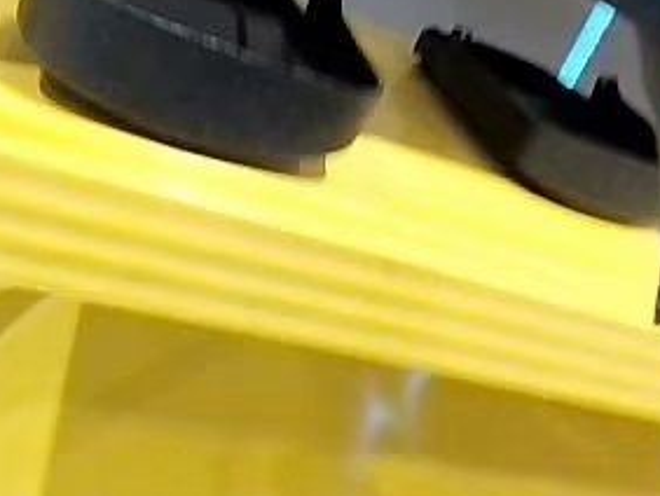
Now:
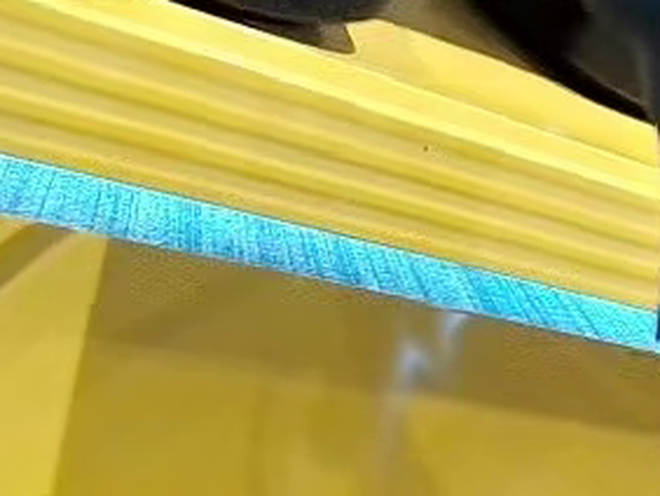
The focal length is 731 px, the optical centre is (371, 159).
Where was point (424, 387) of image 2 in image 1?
[390, 448]
